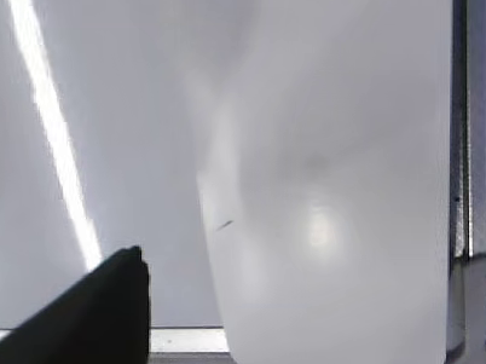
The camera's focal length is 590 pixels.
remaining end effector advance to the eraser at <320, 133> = 1 inch
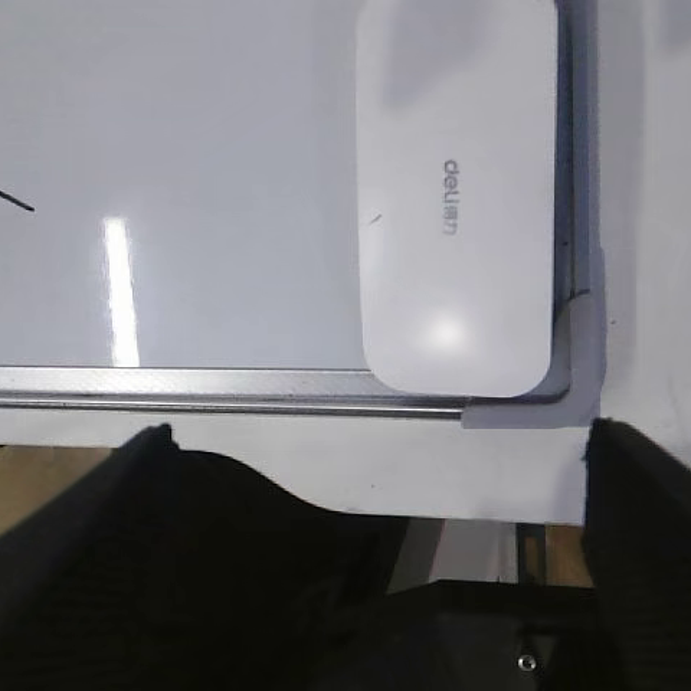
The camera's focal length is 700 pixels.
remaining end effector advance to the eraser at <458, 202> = 4 inches
